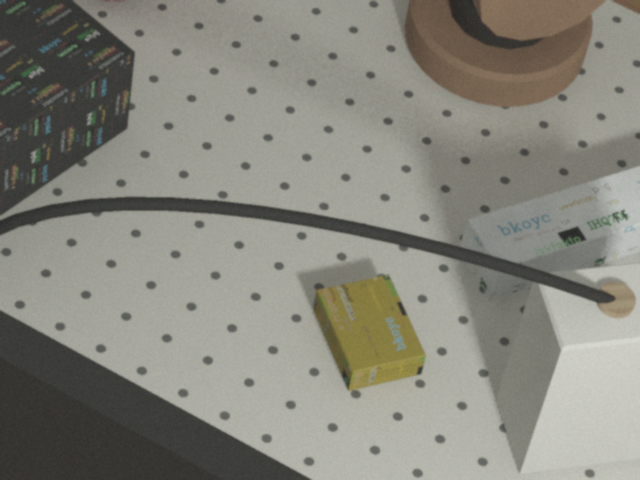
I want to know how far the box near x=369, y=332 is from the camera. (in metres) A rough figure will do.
1.7 meters
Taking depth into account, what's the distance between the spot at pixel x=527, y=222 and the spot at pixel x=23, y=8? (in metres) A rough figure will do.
0.4 meters
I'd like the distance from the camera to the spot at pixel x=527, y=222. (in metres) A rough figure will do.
1.8 meters
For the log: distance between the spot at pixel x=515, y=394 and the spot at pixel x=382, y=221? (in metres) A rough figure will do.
0.2 meters
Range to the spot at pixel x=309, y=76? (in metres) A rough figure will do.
1.9 meters
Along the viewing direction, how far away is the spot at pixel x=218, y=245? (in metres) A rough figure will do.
1.8 meters
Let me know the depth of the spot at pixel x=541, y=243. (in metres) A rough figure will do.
1.8 meters
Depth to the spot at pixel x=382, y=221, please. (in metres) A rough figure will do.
1.8 meters
